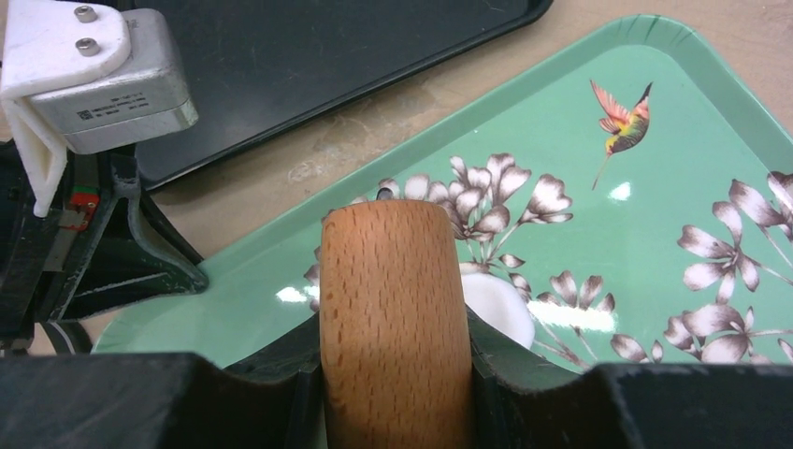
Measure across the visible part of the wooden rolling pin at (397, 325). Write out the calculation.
Actual size ~ 3.2 cm
Opposite edges: (320, 329), (465, 322)
Size in pixels = sqrt((465 - 320)**2 + (329 - 322)**2) = 145 px
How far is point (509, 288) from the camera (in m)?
0.250
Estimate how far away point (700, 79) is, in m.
0.266
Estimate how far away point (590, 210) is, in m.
0.261
